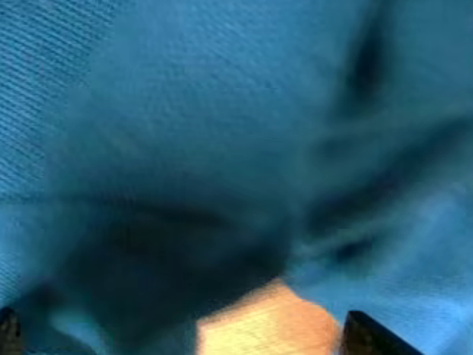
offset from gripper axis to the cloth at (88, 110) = 2.5 cm left, then 3.0 cm up
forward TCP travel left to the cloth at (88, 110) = 4.8 cm
